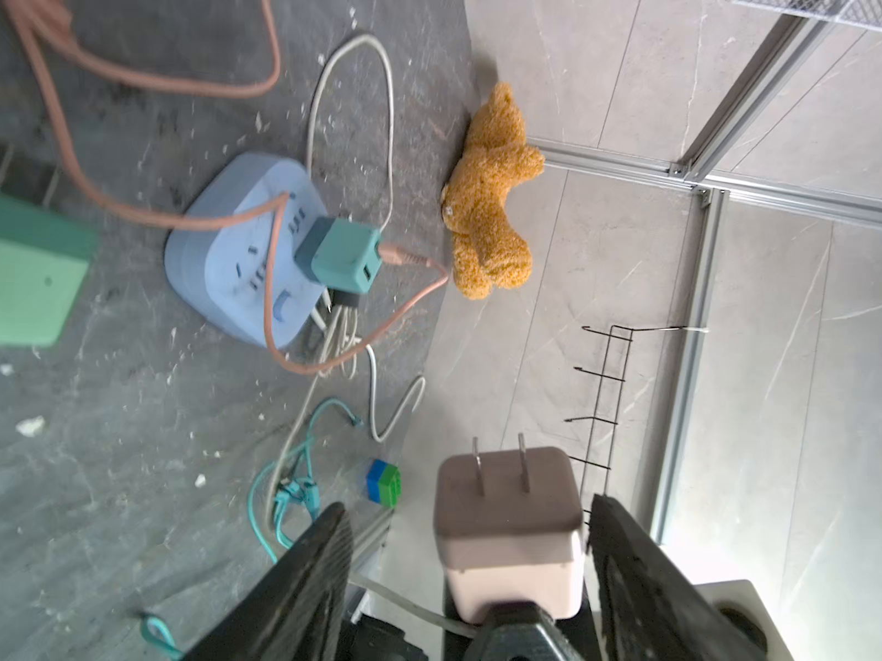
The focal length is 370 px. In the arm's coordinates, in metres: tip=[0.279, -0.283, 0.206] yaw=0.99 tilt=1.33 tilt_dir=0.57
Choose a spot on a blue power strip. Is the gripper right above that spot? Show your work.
Blue power strip: pixel (214, 252)
Spot straight below the gripper: (465, 522)
Error right in the picture ~ 0.083 m (measured in the arm's xy plane; from this camera angle, the point appears left of the landing spot)
Error up in the picture ~ -0.019 m (measured in the arm's xy plane; from this camera angle, the point appears above the landing spot)
Picture right, in the arm's axes = (cos(yaw), sin(yaw)) = (cos(0.99), sin(0.99)) = (0.549, 0.836)
Picture up, in the arm's axes = (-sin(yaw), cos(yaw)) = (-0.836, 0.549)
Move = error right * picture right + error up * picture up = 0.083 * (0.549, 0.836) + (-0.019) * (-0.836, 0.549) = (0.061, 0.059) m
New position = tip + move = (0.279, -0.283) + (0.061, 0.059) = (0.340, -0.224) m
Length of the move = sqrt(0.061**2 + 0.059**2) = 0.085 m
Lined up (within 0.02 m)? 0.085 >= 0.02, so no
